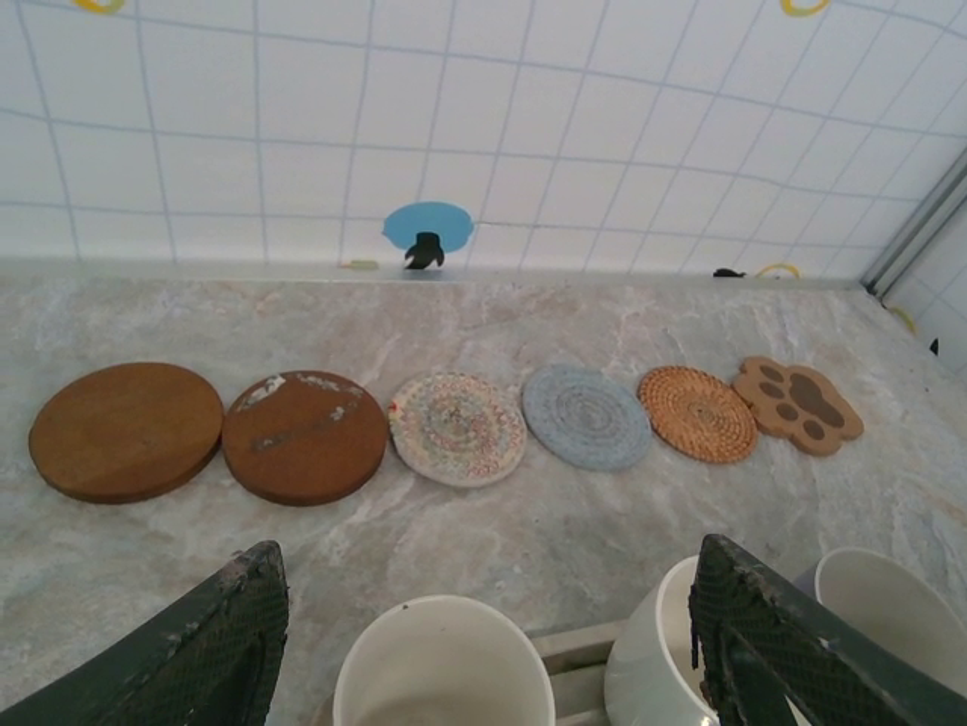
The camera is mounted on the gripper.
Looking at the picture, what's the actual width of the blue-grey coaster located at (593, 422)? 10.8 centimeters
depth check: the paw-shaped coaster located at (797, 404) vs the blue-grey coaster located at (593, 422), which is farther The paw-shaped coaster
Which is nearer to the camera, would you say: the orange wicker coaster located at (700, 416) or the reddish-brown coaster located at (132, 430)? The reddish-brown coaster
